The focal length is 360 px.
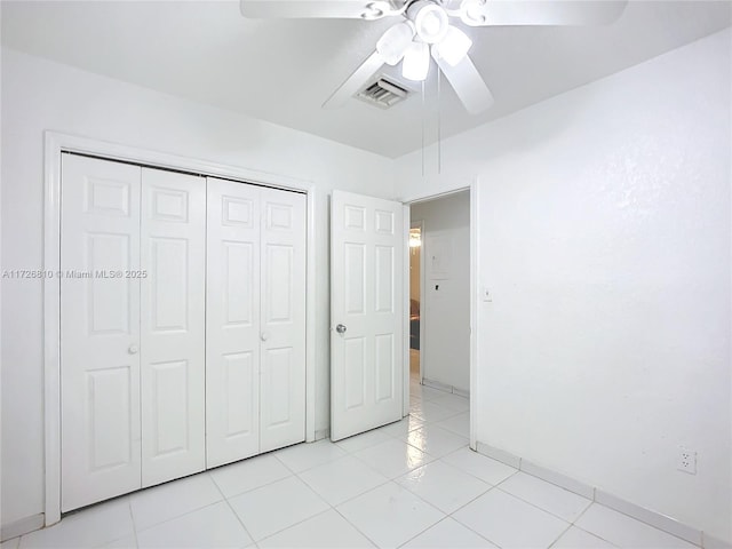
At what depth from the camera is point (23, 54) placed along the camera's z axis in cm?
185

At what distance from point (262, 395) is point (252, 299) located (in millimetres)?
716

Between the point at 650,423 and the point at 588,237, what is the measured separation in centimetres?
106

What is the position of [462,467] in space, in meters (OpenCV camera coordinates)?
(0.67, 1.33, 2.50)

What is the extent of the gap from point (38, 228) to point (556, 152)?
302cm

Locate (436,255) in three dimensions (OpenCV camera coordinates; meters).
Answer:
(0.88, -0.23, 4.50)

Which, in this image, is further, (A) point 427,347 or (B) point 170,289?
(A) point 427,347

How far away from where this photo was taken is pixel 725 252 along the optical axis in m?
1.71

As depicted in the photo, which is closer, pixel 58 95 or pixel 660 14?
pixel 660 14

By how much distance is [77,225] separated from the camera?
6.57 feet

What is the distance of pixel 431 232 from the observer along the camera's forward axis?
4.55m

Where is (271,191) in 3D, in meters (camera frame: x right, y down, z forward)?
(-0.71, -0.63, 2.73)

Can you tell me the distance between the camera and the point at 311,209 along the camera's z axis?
290cm

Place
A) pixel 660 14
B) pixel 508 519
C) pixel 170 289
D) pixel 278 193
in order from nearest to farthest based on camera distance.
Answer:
pixel 660 14, pixel 508 519, pixel 170 289, pixel 278 193

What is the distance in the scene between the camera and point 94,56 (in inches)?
74.5

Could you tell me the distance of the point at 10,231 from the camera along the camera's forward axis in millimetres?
1827

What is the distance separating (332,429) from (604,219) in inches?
94.8

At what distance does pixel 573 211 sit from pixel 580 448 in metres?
1.45

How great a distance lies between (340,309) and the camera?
9.66ft

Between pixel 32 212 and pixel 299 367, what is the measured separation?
1.88 meters

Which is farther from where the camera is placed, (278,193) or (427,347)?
(427,347)

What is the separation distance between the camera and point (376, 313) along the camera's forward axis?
318 centimetres

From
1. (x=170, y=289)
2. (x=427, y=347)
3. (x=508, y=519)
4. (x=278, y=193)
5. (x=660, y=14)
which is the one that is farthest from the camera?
(x=427, y=347)
